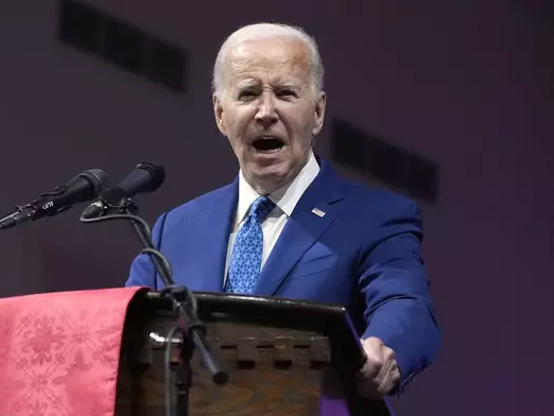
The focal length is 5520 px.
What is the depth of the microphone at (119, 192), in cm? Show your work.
Edge pixels: (88, 219), (156, 164)
Actual size parallel to the image plane ≈ 12.1 cm
Size in pixels = √((156 − 88)² + (219 − 164)²) = 87 px
Distance = focal length × actual size / size in pixels = 5520 × 12.1 / 87 = 767.7 cm
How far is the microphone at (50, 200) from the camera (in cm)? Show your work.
Edge pixels: (4, 227), (107, 175)
Actual size parallel to the image plane ≈ 16.2 cm
Size in pixels = √((107 − 4)² + (227 − 175)²) = 115 px
Distance = focal length × actual size / size in pixels = 5520 × 16.2 / 115 = 777.6 cm
